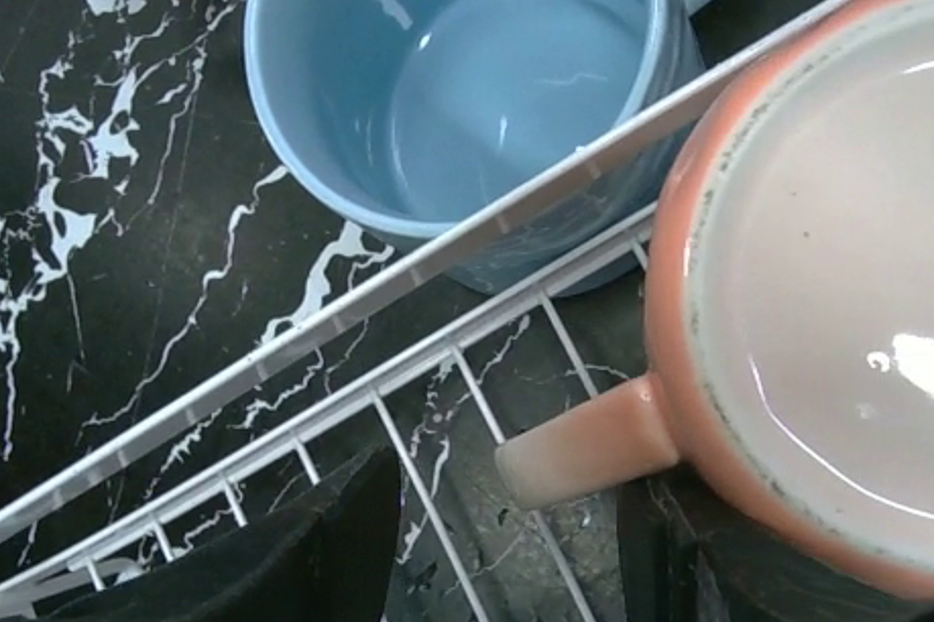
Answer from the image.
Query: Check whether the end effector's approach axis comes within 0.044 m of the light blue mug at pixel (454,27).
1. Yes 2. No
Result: 1
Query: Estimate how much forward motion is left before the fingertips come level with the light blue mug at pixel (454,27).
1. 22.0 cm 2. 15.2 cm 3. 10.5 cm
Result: 2
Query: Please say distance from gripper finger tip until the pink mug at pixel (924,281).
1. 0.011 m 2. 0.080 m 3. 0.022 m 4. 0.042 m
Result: 2
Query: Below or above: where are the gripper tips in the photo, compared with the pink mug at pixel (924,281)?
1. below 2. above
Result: 1
